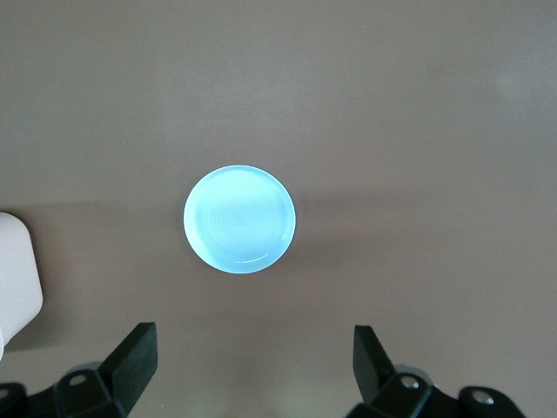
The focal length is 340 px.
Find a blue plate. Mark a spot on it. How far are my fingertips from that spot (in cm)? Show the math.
Where the fingertips would meet: at (258, 333), depth ≈ 16.4 cm
Blue plate: at (238, 211), depth ≈ 57.2 cm
Ahead = object depth - fingertip depth = 57.2 - 16.4 = 40.8 cm
Right of the fingertips ≈ -6.0 cm
Down from the fingertips ≈ -5.8 cm
Total distance = √(ahead² + right² + down²) = √(40.8² + (-6.0)² + (-5.8)²) = 41.6 cm
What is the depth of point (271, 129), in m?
0.553
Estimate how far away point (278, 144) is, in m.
0.558
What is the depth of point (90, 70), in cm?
52.4
